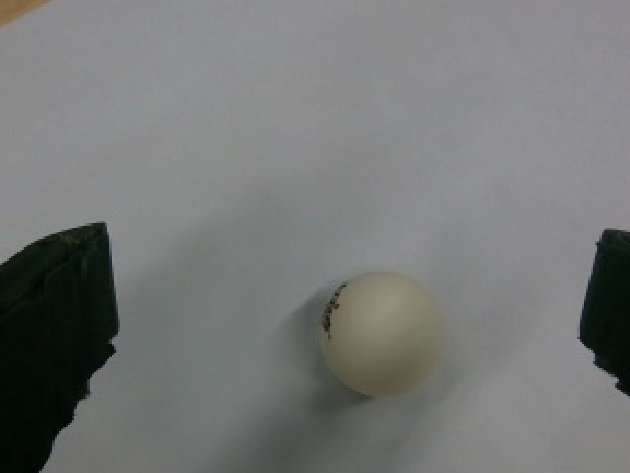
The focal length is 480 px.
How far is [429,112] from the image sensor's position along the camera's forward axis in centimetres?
21.9

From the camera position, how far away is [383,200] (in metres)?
0.198

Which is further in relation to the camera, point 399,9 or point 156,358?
point 399,9

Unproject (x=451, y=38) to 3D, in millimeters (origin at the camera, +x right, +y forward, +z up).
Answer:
(69, 239, 101)

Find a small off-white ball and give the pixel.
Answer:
(381, 331)

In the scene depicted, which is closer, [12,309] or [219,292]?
[12,309]

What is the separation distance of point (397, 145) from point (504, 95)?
0.199ft

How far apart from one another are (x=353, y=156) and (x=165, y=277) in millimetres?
94

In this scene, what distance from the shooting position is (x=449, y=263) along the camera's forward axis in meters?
0.187

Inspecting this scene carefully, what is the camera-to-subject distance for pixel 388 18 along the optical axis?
0.799ft

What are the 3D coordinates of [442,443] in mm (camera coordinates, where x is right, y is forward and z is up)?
(42, 160, -69)

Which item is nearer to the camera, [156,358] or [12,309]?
[12,309]

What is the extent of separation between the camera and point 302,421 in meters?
0.162

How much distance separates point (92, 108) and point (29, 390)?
0.601ft

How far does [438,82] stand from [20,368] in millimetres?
212

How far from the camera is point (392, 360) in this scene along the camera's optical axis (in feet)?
0.461

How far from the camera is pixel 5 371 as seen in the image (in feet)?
0.197

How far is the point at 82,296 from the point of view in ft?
0.245
